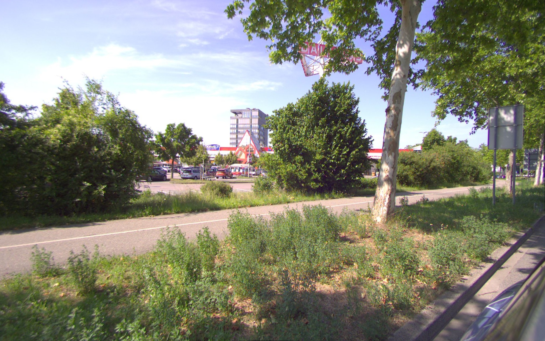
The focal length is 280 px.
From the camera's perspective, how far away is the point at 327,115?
690 inches

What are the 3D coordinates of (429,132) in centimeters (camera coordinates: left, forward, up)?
(-3050, 5346, 632)

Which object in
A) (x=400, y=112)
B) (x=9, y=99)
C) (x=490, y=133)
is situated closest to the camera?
(x=400, y=112)

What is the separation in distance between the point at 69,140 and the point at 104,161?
105 cm

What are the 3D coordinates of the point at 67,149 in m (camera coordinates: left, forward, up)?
(5.65, 7.92, 0.47)

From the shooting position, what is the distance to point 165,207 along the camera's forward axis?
928 cm

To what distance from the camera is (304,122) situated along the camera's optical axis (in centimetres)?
1729

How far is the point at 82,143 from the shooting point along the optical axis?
27.4ft

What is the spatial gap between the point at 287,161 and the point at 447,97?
10862 millimetres

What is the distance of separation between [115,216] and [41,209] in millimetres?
1878

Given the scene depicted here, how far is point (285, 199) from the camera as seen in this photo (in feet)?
40.4

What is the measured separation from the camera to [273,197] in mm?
12245

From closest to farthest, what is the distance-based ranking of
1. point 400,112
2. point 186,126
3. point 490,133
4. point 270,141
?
point 400,112 → point 490,133 → point 270,141 → point 186,126

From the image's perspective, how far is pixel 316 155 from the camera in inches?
576

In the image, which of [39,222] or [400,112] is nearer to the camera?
[400,112]

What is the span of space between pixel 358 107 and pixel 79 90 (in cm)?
1459

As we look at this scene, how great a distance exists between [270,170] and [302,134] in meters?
2.71

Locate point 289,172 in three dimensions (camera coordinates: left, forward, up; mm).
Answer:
(-1046, 14050, -235)

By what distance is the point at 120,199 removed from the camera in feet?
28.1

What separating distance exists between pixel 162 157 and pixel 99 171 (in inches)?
1111

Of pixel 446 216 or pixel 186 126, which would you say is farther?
pixel 186 126

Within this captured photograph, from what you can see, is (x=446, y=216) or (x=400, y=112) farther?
(x=446, y=216)

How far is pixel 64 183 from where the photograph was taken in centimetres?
788
